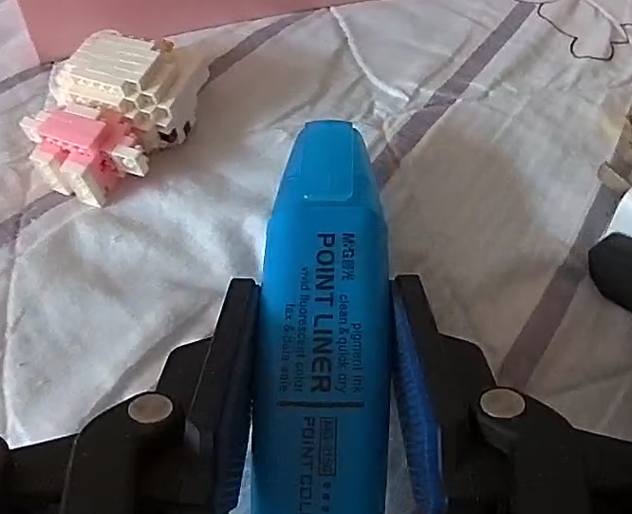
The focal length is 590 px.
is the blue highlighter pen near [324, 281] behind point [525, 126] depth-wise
no
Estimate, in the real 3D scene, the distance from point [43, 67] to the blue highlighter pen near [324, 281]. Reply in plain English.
The estimated distance from the blue highlighter pen near [324, 281] to point [43, 67] is 14.5 cm.
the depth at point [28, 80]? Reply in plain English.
The camera sees point [28, 80] at a depth of 18.4 cm.
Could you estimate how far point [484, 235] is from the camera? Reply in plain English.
Point [484, 235] appears at a camera distance of 14.5 cm.
